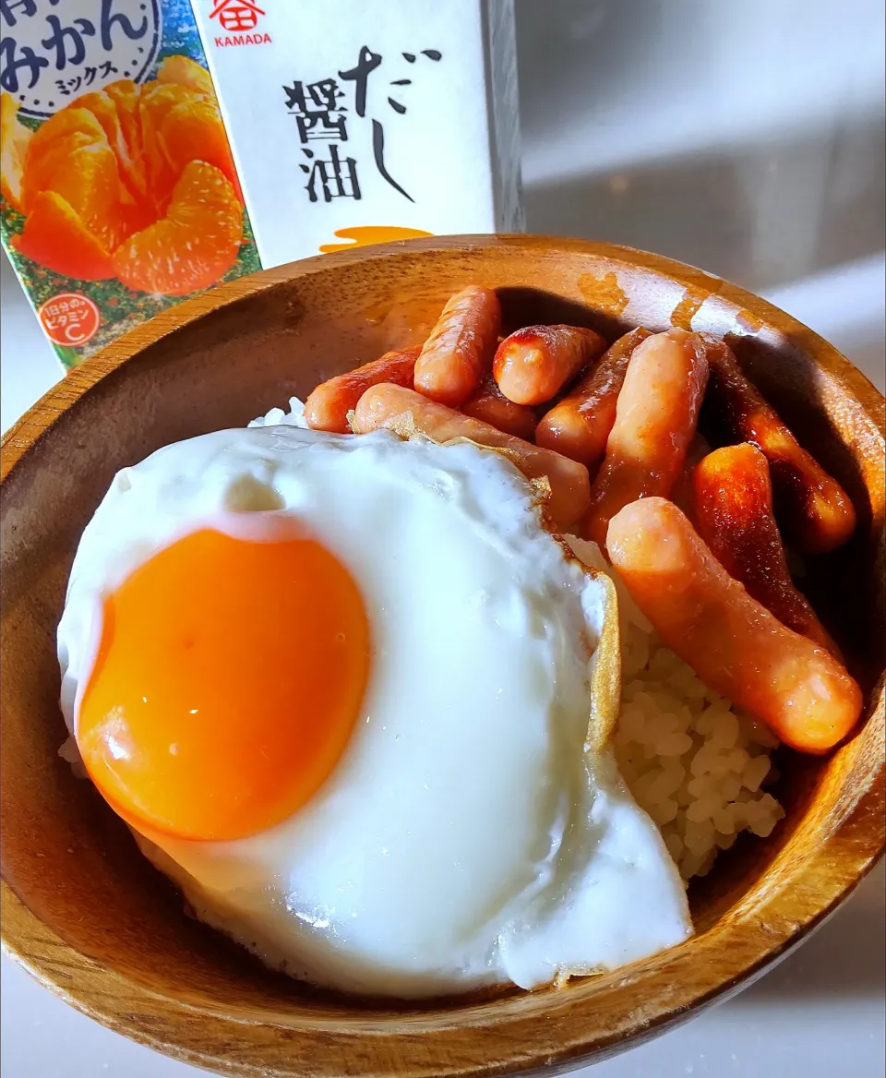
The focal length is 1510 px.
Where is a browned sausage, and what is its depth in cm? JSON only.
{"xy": [729, 629], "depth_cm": 23.2}
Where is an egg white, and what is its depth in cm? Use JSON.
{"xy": [429, 737], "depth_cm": 21.9}
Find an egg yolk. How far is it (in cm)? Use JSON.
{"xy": [223, 685], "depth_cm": 21.9}
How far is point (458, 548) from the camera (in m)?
0.230
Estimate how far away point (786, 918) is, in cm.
19.9
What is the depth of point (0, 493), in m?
0.250
